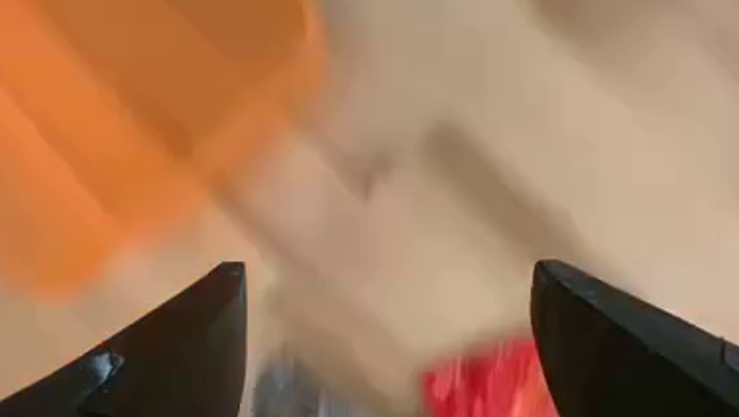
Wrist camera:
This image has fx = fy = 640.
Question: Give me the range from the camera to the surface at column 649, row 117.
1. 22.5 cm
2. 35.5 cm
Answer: 1

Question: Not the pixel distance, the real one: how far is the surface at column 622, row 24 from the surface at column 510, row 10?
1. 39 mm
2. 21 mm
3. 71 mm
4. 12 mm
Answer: 1

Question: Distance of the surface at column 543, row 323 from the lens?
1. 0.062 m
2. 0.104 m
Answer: 2

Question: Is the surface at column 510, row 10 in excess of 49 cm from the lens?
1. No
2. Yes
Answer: 1

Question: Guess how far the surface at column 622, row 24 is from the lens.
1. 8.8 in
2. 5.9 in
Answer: 1

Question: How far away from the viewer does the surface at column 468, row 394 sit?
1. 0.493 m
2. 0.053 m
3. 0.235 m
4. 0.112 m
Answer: 3

